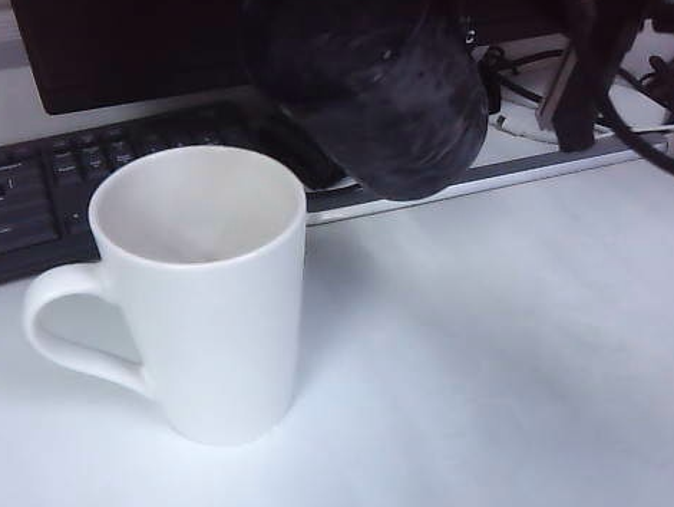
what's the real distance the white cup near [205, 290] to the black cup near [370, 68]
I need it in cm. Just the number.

9.9

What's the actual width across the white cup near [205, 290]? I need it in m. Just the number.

0.103

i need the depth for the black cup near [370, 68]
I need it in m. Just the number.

0.229

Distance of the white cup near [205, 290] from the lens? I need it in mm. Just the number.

242

